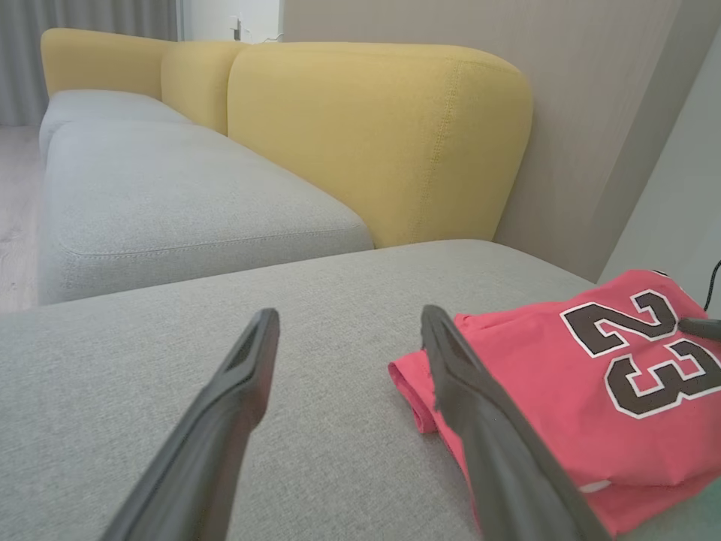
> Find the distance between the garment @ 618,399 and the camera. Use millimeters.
Roughly 246 mm from the viewpoint.
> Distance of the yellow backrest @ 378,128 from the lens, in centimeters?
78.8 cm, roughly.
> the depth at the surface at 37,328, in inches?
Around 11.0 in.
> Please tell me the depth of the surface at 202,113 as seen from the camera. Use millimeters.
Roughly 1663 mm.
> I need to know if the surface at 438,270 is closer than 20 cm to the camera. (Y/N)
N
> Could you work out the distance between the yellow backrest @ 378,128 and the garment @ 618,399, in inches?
26.8 in
